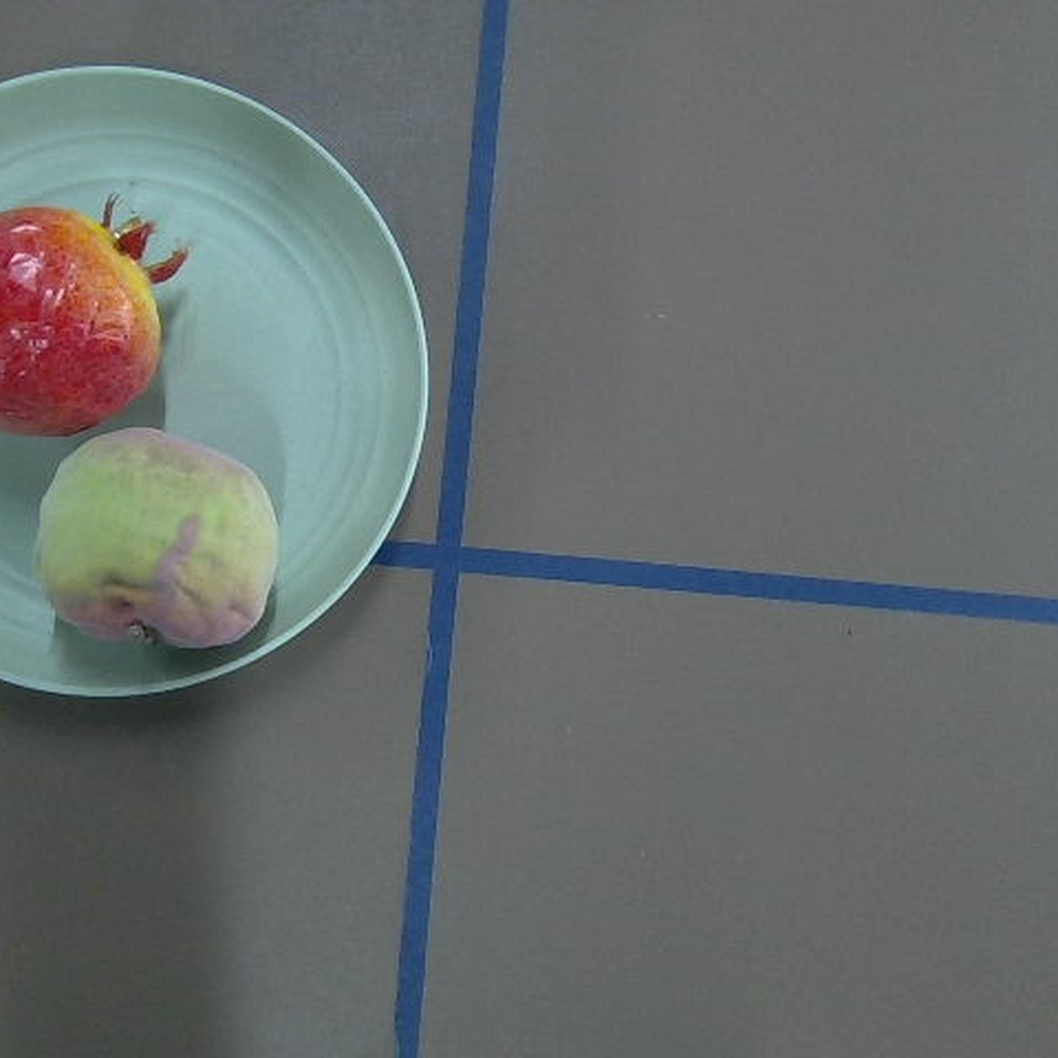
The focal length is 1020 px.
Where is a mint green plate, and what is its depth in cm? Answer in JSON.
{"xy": [329, 331], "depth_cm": 38.9}
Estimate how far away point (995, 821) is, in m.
0.404
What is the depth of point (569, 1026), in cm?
38.7
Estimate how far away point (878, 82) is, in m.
0.421
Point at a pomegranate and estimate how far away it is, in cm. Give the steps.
Position in the image: (34, 318)
Endpoints: (8, 428), (70, 209)
Apparent size = √((70 − 8)² + (428 − 209)²) = 228 px
Physical size ≈ 7.5 cm
Depth = focal length × physical size ÷ apparent size = 1020 × 7.5 ÷ 228 = 33.6 cm
